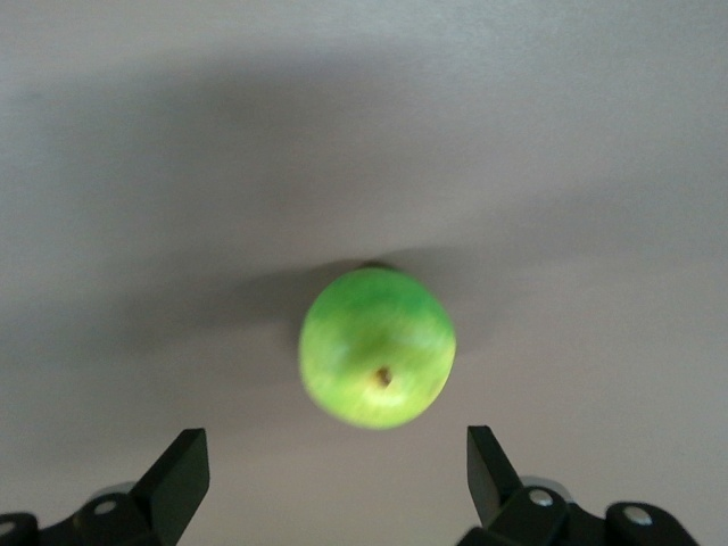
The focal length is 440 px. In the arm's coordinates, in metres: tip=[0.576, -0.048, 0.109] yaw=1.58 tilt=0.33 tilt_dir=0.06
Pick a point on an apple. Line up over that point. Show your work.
Apple: pixel (379, 346)
Going straight down, the gripper lands at: (340, 353)
Error right in the picture ≈ 0.018 m
Error up in the picture ≈ 0.004 m
Picture right, in the arm's axes = (cos(yaw), sin(yaw)) = (cos(1.58), sin(1.58)) = (-0.009, 1.000)
Picture up, in the arm's axes = (-sin(yaw), cos(yaw)) = (-1.000, -0.009)
Move = error right * picture right + error up * picture up = 0.018 * (-0.009, 1.000) + 0.004 * (-1.000, -0.009) = (-0.004, 0.018) m
Target = tip + move = (0.576, -0.048) + (-0.004, 0.018) = (0.572, -0.030) m
Distance to move = sqrt((-0.004)^2 + 0.018^2) = 0.018 m
Lined up already (within 0.02 m)? 0.018 < 0.02, so yes
